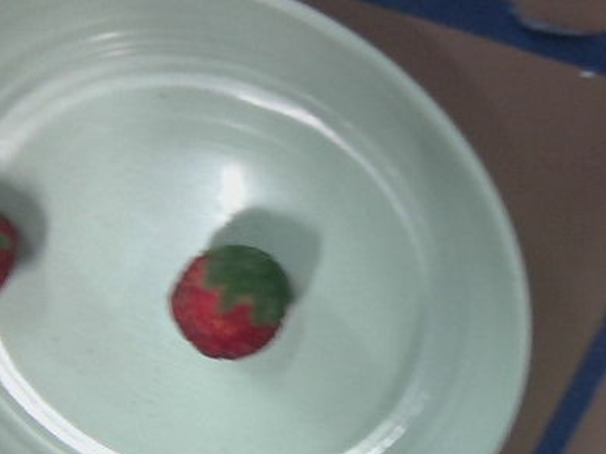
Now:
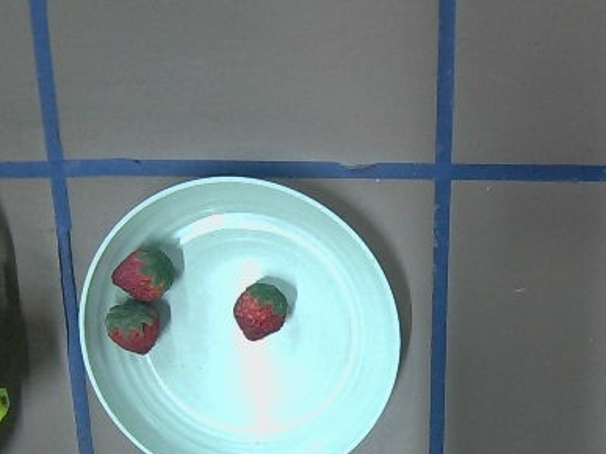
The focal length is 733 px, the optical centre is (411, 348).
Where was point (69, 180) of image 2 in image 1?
out of view
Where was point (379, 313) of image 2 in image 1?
[483, 362]
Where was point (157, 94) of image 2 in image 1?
out of view
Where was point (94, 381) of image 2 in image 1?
out of view
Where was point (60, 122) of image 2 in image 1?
out of view
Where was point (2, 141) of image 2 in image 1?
out of view
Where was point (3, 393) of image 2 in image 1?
out of view
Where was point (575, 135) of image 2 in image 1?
out of view
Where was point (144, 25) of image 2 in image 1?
out of view
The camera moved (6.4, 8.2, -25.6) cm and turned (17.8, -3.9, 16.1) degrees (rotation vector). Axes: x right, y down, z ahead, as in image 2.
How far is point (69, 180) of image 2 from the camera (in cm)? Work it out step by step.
Same point in image 1: out of view, so can't triangulate
Estimated depth ≈ 45.3 cm
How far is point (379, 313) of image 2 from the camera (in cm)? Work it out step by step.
Same point in image 1: (483, 362)
Lens distortion: small
With the camera's turn undone = (483, 362) rotated by (-17.8, 3.9, -16.1) degrees = (573, 567)
Shift in y = 567 − 313 = 254 px
Pixels from centre = 567 − 348 = 219 px
Depth = (focal length × move down − pixels from centre × move ahead) / shift = (733 × 8.2 − 219 × (-25.6)) / 254 = (6010.6 − (-5606.4)) / 254 = 11617 / 254 = 45.7 cm
